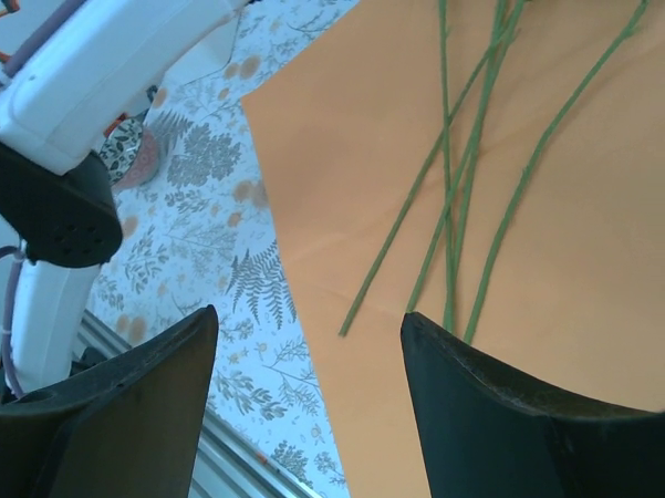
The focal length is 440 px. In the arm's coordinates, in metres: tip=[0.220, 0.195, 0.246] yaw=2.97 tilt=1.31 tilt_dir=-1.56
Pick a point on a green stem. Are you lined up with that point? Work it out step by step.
Green stem: at (626, 32)
Where the gripper would land if lowered straight down: (486, 386)
Offset right in the image ~ 0.146 m
Offset up in the image ~ 0.261 m
Image right, in the arm's axes = (cos(yaw), sin(yaw)) = (cos(2.97), sin(2.97)) = (-0.985, 0.171)
Image up, in the arm's axes = (-sin(yaw), cos(yaw)) = (-0.171, -0.985)
Move = offset right * image right + offset up * image up = 0.146 * (-0.985, 0.171) + 0.261 * (-0.171, -0.985) = (-0.188, -0.232) m
Target = tip + move = (0.220, 0.195) + (-0.188, -0.232) = (0.032, -0.037) m
Distance to move = sqrt((-0.188)**2 + (-0.232)**2) = 0.299 m
Lined up (within 0.02 m)? 0.299 >= 0.02, so no
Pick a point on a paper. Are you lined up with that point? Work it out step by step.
Paper: at (346, 122)
Where the gripper would land if lowered straight down: (486, 386)
Offset right in the image ~ -0.108 m
Offset up in the image ~ 0.291 m
Image right, in the arm's axes = (cos(yaw), sin(yaw)) = (cos(2.97), sin(2.97)) = (-0.985, 0.171)
Image up, in the arm's axes = (-sin(yaw), cos(yaw)) = (-0.171, -0.985)
Move = offset right * image right + offset up * image up = -0.108 * (-0.985, 0.171) + 0.291 * (-0.171, -0.985) = (0.057, -0.305) m
Target = tip + move = (0.220, 0.195) + (0.057, -0.305) = (0.277, -0.110) m
Distance to move = sqrt(0.057**2 + (-0.305)**2) = 0.310 m
Lined up (within 0.02 m)? 0.310 >= 0.02, so no
